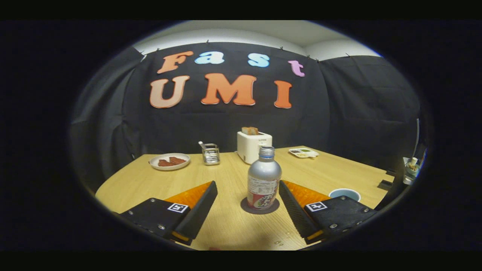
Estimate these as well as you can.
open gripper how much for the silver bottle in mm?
58
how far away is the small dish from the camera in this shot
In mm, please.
591
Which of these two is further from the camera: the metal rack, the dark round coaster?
metal rack
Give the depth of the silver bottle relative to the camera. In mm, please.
196
